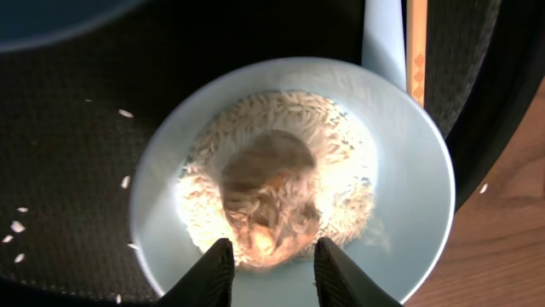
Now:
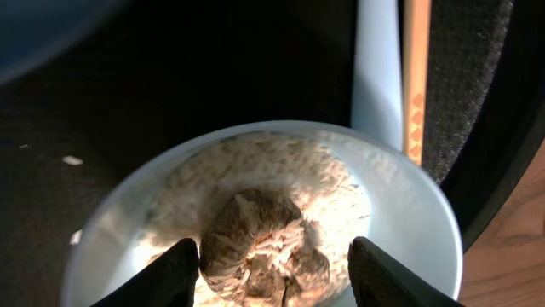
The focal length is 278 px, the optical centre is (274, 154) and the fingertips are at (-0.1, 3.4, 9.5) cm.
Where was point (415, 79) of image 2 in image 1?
[417, 42]
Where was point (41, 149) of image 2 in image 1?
[100, 104]
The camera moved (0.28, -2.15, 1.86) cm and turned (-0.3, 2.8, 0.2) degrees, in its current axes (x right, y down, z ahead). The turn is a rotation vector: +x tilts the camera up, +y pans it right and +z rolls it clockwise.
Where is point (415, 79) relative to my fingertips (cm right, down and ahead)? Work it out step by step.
Match in image 1: (417, 42)
Lens distortion: small
With the camera's turn undone = (417, 42) rotated by (0.3, -2.8, -0.2) degrees = (400, 42)
Parallax in y = 42 - 79 = -37 px
Pixels from centre = 42 - 154 = -112 px
Depth = (focal length * move down - pixels from centre * move ahead) / parallax = (278 * (-2.15) - (-112) * 1.86) / (-37) = (-597.7 - (-208.32)) / (-37) = -389.38 / (-37) = 10.5 cm
Right of the camera = (x - centre x) * depth / focal length = (415 - 274) * 10.5 / 278 = 5.3 cm
Down from the camera = (y - centre y) * depth / focal length = (79 - 154) * 10.5 / 278 = -2.8 cm
Offset = (right, down, depth) - fingertips = (5.3, -2.8, 10.5) - (-0.1, 3.4, 9.5) = (5.4, -6.2, 1.0) cm
Between the fingers? no
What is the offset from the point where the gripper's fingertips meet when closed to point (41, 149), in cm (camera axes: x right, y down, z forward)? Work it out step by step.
Match in image 1: (100, 104)
Lens distortion: small
With the camera's turn undone = (100, 104) rotated by (0.3, -2.8, -0.2) degrees = (80, 101)
Parallax in y = 101 - 149 = -48 px
Pixels from centre = 101 - 154 = -53 px
Depth = (focal length * move down - pixels from centre * move ahead) / parallax = (278 * (-2.15) - (-53) * 1.86) / (-48) = (-597.7 - (-98.58)) / (-48) = -499.12 / (-48) = 10.4 cm
Right of the camera ≈ -8.9 cm
Down from the camera ≈ -0.2 cm
Offset = (right, down, depth) - fingertips = (-8.9, -0.2, 10.4) - (-0.1, 3.4, 9.5) = (-8.8, -3.6, 0.9) cm
Between the fingers? no
